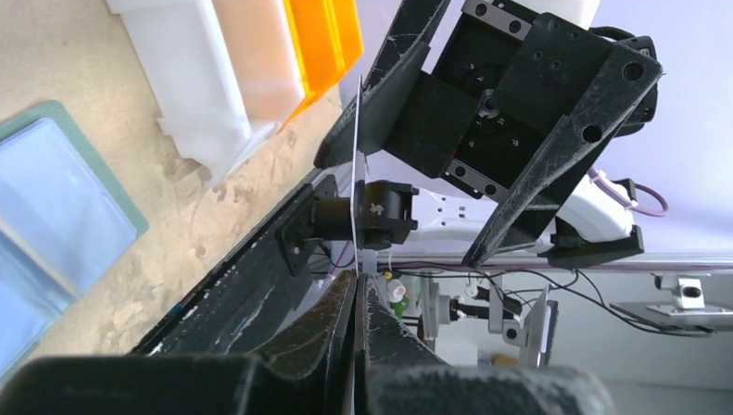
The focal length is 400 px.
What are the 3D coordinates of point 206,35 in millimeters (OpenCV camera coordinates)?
(-110, -118, 276)

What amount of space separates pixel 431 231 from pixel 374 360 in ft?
1.478

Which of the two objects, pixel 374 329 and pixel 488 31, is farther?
pixel 488 31

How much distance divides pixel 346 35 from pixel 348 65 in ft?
0.133

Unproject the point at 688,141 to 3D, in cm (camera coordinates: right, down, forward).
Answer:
(54.0, -11.1, 64.4)

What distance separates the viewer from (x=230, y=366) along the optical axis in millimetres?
33

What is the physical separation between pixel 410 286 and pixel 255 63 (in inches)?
30.83

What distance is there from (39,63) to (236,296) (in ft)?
0.840

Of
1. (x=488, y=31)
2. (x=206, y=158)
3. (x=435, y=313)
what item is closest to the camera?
(x=488, y=31)

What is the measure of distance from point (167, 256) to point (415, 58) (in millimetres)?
260

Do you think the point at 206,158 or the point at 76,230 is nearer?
the point at 76,230

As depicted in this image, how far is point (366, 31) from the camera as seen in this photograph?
28.35 inches

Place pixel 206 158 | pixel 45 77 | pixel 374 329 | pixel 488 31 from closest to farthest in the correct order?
pixel 374 329
pixel 488 31
pixel 45 77
pixel 206 158

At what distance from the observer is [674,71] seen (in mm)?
609

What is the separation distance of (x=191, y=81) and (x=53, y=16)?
3.28 inches

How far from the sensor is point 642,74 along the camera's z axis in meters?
0.165

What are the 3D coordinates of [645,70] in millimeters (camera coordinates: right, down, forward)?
(119, -58, 165)

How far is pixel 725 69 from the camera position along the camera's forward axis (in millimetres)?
590

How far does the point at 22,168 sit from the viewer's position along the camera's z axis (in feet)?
0.733

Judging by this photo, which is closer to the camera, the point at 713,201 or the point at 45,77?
the point at 45,77

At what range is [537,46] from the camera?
7.50 inches

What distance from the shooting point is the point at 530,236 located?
203 mm

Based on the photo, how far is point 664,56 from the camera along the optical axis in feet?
1.983
